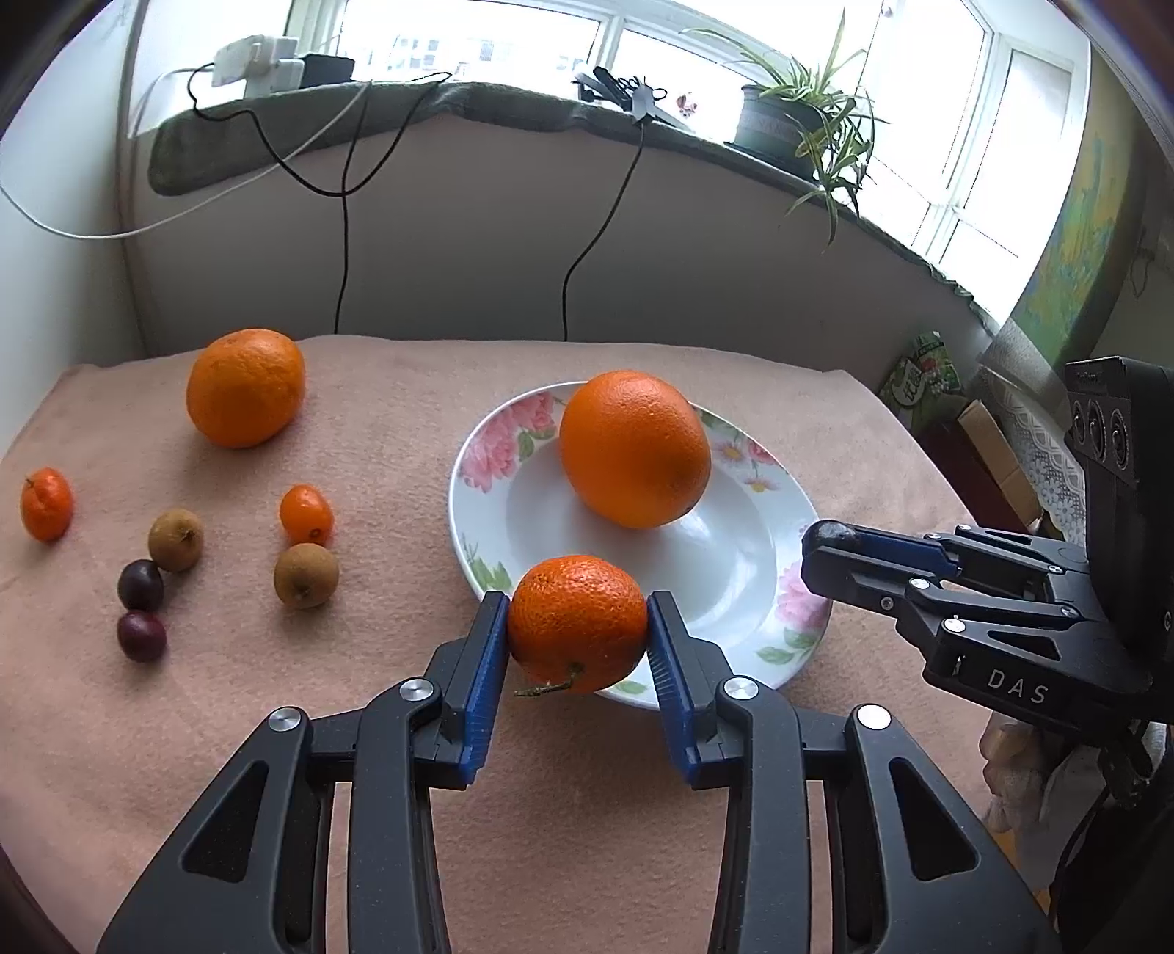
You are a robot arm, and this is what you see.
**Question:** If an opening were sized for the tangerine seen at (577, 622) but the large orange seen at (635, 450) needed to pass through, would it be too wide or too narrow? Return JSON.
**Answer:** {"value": "too narrow"}

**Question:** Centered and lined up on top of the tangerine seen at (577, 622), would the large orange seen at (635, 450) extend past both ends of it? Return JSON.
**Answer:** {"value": "yes"}

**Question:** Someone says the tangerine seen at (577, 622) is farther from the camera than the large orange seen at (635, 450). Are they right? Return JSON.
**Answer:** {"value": "no"}

